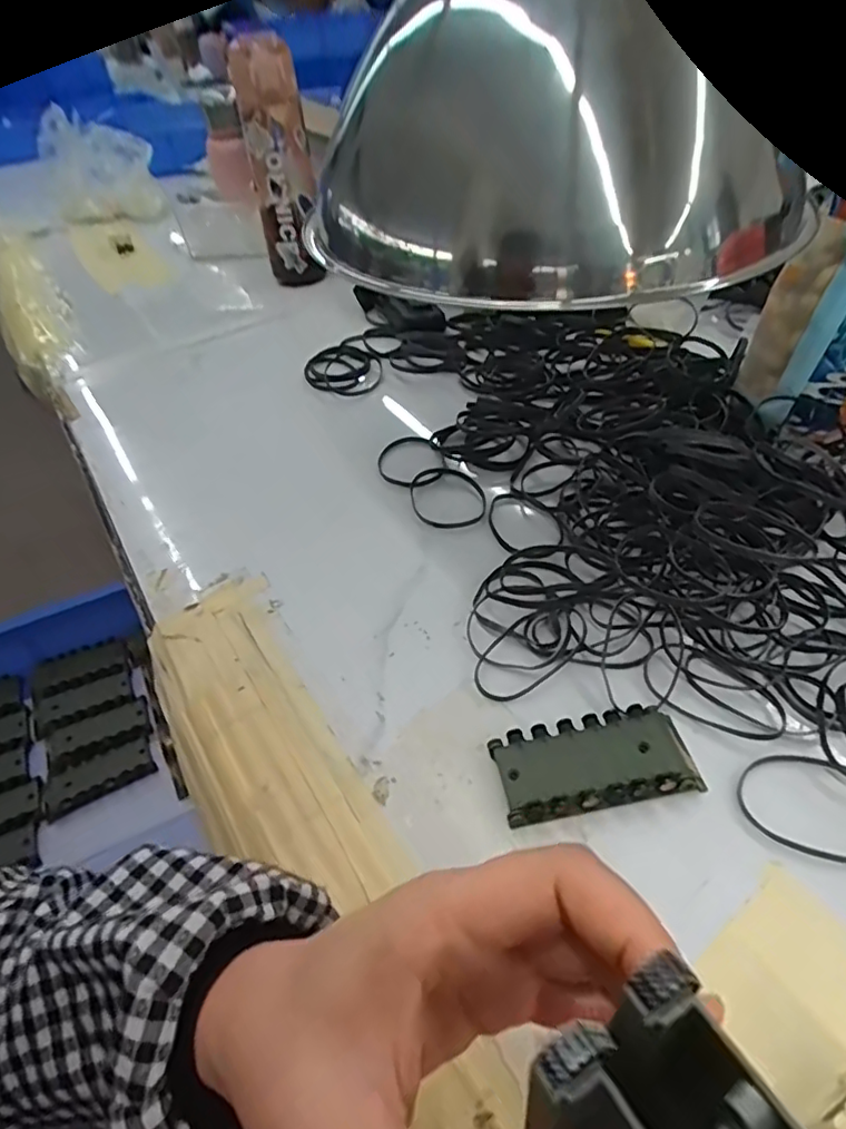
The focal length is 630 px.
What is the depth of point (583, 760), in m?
0.303
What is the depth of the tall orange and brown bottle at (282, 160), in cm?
72.3
